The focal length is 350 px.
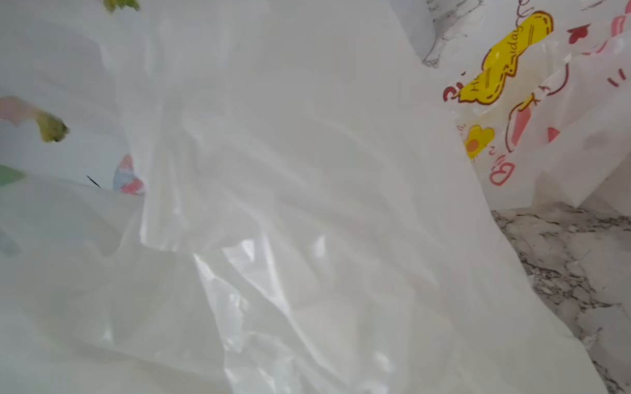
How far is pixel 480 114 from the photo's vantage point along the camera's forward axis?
27.2 cm

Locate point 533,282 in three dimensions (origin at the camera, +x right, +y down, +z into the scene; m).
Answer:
(0.164, 0.060, 0.231)

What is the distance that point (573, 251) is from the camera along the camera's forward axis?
0.719ft

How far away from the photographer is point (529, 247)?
246 millimetres

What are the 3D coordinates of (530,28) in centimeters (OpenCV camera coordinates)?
(18.0, -13.2, 27.2)

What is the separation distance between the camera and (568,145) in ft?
0.654

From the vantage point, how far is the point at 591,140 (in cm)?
19.1

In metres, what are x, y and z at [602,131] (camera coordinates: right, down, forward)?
(0.175, -0.038, 0.186)

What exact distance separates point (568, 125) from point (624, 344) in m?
0.132

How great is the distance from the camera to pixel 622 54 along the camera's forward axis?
0.176 metres

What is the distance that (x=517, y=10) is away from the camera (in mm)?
317

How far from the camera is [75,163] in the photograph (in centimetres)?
62.8

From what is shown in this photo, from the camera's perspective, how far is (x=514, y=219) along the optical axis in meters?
0.268

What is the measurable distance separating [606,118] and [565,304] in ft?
0.383
